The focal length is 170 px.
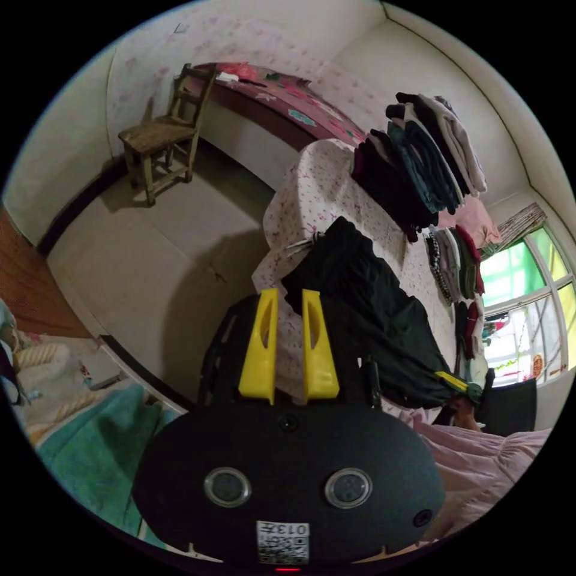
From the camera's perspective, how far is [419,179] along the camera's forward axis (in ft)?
1.316

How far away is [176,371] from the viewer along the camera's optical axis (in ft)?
2.529

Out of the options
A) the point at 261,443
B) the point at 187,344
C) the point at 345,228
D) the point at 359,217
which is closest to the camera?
the point at 261,443

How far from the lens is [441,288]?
2.648ft

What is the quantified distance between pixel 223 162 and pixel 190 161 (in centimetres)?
38.6

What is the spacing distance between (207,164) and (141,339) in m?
1.428

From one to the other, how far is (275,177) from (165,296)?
1063mm

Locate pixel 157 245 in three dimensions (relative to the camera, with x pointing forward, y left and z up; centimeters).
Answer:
(84.5, 82.8, 29.9)

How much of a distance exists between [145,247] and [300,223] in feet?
3.431

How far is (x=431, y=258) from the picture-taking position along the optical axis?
0.780 m

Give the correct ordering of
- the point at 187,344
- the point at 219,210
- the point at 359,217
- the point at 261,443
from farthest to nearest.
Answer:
the point at 219,210, the point at 187,344, the point at 359,217, the point at 261,443

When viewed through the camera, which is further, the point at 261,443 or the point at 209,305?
the point at 209,305

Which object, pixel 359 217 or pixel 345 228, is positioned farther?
pixel 359 217

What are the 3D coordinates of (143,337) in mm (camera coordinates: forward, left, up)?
(718, 819, -247)

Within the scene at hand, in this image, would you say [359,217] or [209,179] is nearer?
[359,217]

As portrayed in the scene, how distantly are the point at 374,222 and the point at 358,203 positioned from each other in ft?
0.285

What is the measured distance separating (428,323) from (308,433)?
701mm

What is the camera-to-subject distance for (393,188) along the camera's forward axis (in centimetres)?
47.5

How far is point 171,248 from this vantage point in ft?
2.915

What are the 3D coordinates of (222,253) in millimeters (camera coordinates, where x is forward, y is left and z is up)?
(1049, 439, 263)

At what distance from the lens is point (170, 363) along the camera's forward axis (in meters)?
0.763

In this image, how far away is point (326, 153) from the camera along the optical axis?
488 millimetres

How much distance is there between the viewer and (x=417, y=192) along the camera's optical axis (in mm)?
436
